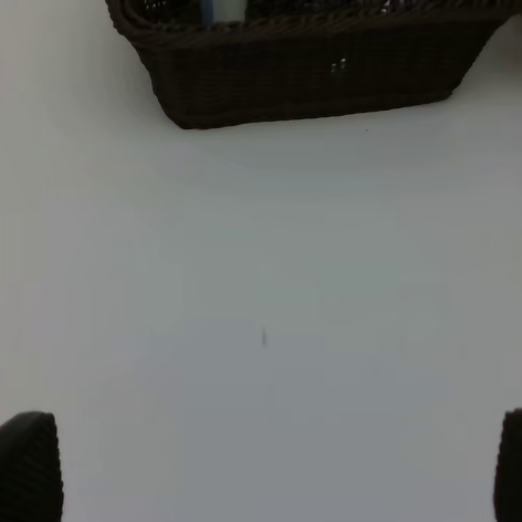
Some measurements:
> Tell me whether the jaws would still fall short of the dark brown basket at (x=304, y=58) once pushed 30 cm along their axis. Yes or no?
Yes
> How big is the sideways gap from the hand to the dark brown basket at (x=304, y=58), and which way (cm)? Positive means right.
3.1
